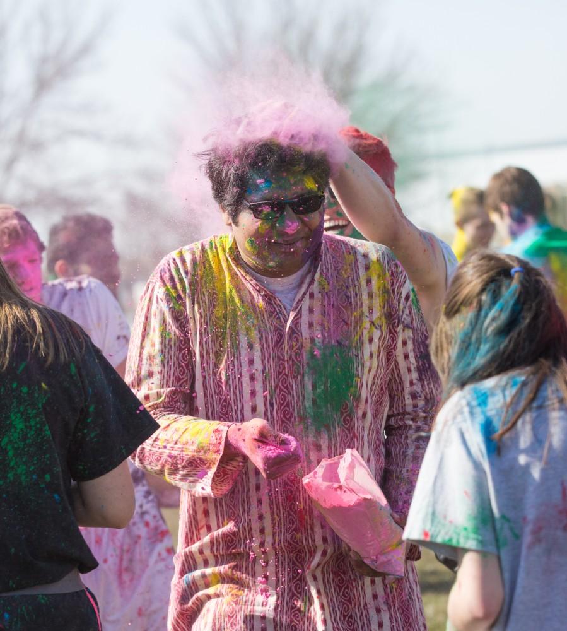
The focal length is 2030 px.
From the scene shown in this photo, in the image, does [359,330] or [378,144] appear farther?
[378,144]

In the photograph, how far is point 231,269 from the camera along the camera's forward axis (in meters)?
5.45

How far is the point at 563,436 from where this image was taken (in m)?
3.78

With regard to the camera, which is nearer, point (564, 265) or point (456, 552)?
point (456, 552)

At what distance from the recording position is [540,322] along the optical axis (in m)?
4.04

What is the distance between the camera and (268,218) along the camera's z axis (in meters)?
5.24

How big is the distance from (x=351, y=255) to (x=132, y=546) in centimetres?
337

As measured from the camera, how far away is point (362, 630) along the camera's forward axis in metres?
5.06

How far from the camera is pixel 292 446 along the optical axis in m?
4.65

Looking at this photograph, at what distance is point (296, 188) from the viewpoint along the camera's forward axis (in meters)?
5.25

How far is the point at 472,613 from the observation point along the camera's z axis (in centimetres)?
375

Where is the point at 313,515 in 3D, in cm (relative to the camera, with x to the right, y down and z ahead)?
(8, 50, 511)

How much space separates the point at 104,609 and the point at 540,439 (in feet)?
16.2

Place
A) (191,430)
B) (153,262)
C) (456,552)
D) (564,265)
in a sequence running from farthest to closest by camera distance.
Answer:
(564,265) > (153,262) > (191,430) > (456,552)

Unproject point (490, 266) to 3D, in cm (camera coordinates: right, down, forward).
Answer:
(42, -10, 415)

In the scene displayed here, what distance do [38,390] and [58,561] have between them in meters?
0.35

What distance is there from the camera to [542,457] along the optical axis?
3.76 metres

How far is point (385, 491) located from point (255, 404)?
1.53 feet

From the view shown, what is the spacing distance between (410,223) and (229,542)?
1.37 m

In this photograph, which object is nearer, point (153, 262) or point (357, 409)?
point (357, 409)

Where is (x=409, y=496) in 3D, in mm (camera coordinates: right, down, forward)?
(328, 474, 5301)

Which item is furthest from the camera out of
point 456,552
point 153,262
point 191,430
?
point 153,262

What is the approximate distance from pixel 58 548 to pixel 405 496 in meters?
1.44
